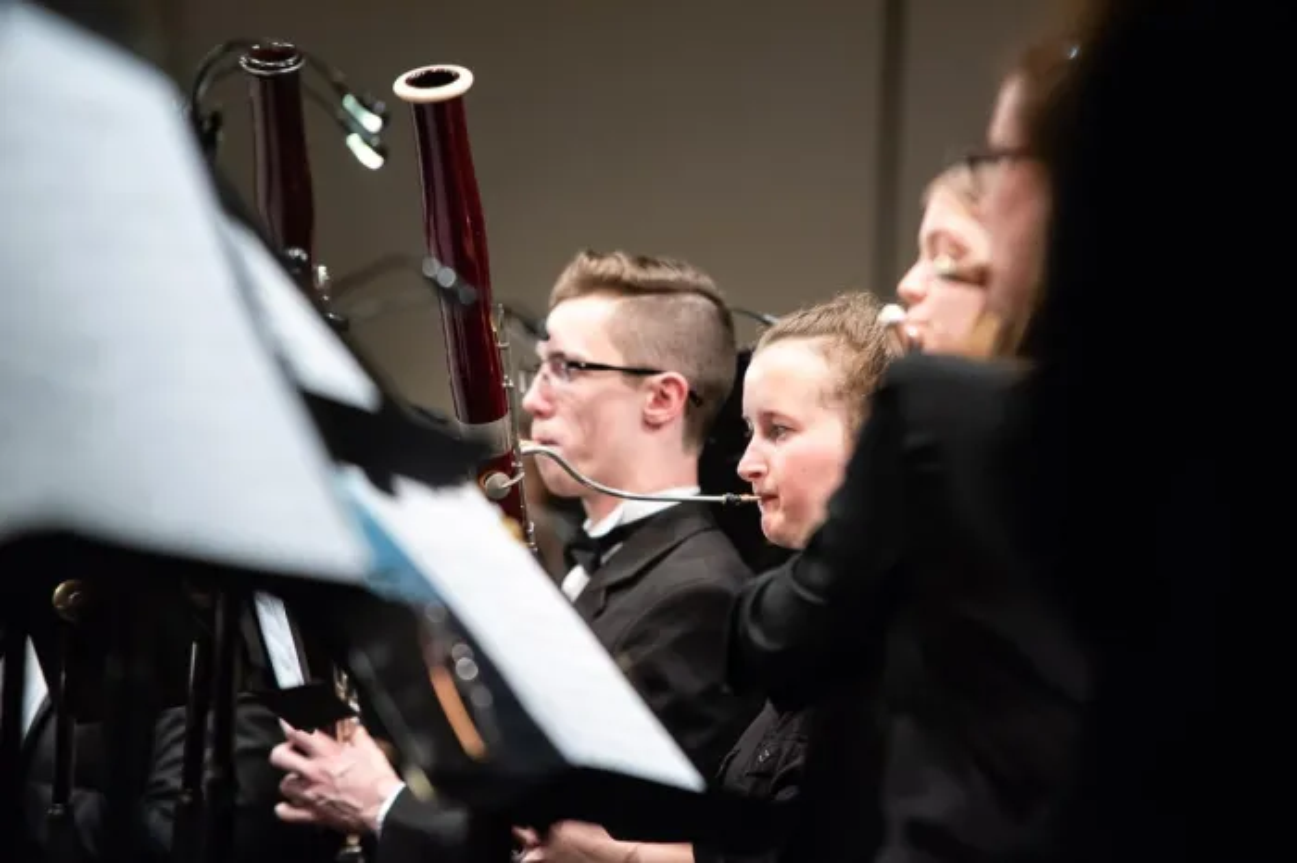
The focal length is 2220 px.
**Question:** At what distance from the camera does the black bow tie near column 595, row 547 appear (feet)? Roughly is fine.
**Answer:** 7ft

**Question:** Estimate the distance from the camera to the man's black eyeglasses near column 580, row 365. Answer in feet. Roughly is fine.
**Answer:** 7ft

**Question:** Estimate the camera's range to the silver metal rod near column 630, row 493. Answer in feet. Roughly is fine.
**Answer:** 7ft

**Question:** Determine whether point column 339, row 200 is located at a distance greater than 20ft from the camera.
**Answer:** No

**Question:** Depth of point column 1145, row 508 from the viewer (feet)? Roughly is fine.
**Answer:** 4ft

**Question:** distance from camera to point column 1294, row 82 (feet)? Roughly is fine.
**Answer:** 4ft

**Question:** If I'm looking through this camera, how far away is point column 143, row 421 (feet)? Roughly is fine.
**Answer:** 4ft

